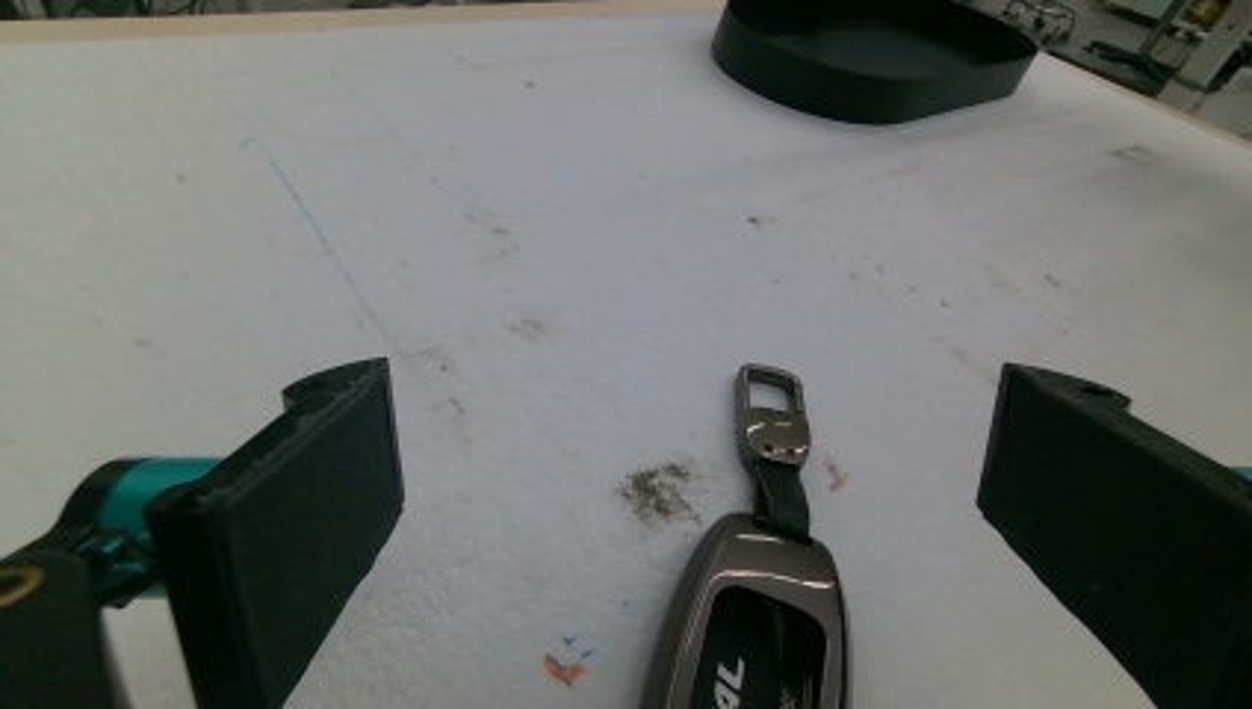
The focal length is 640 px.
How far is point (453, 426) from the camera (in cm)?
18.4
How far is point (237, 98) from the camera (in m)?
0.292
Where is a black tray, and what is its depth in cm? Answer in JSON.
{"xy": [890, 60], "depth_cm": 51.0}
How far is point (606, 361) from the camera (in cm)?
21.3
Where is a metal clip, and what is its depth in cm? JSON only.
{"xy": [775, 441], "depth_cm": 19.1}
